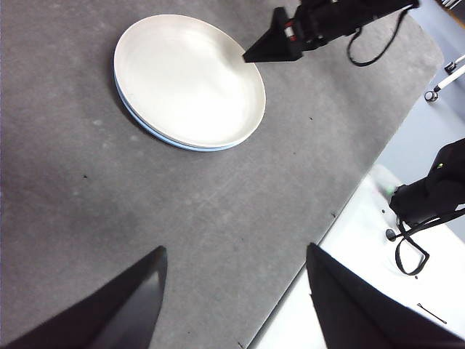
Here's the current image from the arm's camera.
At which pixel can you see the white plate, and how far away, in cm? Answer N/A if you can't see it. column 189, row 80, 45.9 cm
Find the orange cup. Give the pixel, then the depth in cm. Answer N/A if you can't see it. N/A
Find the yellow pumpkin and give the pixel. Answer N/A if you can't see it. N/A
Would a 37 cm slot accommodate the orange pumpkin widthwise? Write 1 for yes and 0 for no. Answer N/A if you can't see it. N/A
